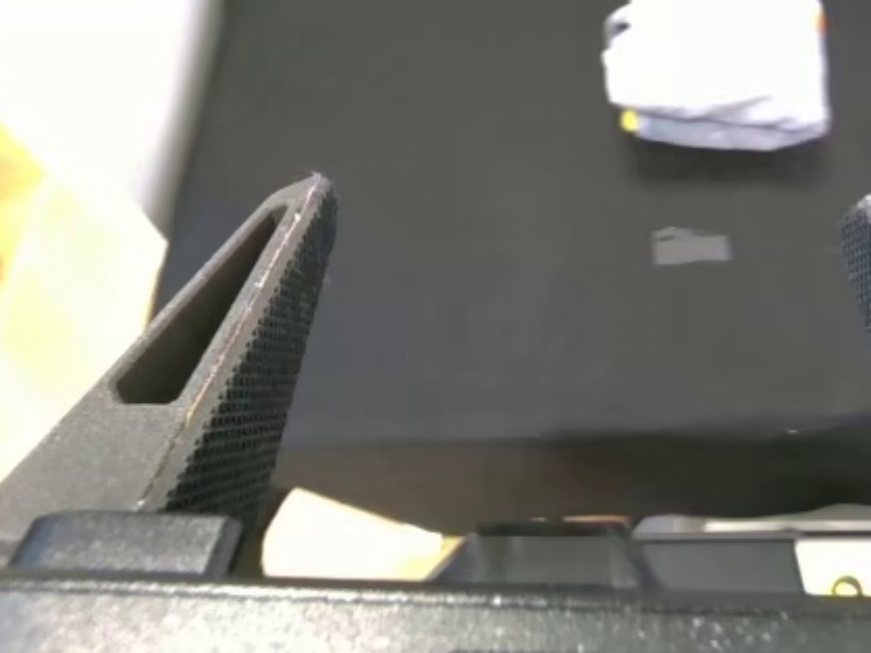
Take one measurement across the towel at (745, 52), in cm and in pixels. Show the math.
Real size ≈ 19.8 cm
Opposite edges: (606, 69), (821, 43)
Size in the image = √((821 − 606)² + (69 − 43)²) = 217 px
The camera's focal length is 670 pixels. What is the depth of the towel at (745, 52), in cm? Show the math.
Depth = focal length × real size / size in the image = 670 × 19.8 / 217 = 61.1 cm
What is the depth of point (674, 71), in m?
0.614
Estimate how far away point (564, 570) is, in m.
0.387
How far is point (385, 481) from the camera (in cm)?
51.8
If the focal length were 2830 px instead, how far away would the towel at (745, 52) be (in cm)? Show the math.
Depth = focal length × real size / size in the image = 2830 × 19.8 / 217 = 258.2 cm
